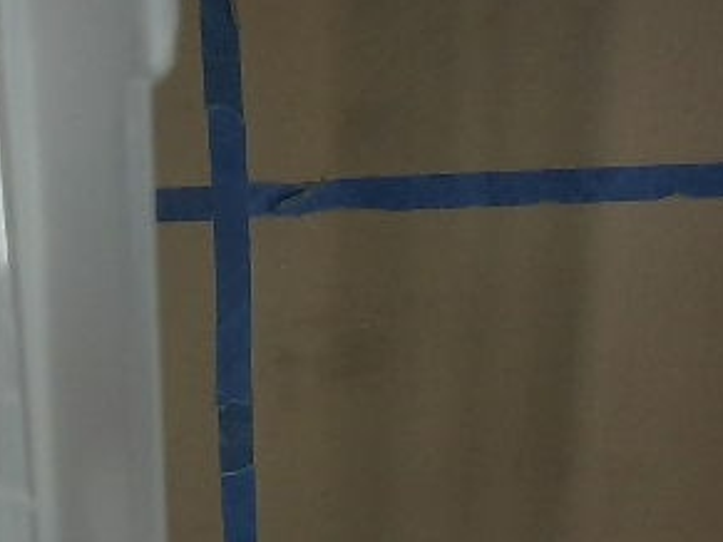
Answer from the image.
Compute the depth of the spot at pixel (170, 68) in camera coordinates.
About 0.298 metres.
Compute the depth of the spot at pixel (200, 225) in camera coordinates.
About 0.314 metres.
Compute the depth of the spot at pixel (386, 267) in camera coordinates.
About 0.326 metres.
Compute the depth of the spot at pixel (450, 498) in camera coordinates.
About 0.355 metres.
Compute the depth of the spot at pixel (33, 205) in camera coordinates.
About 0.305 metres.
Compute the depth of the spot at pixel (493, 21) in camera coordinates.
About 0.305 metres.
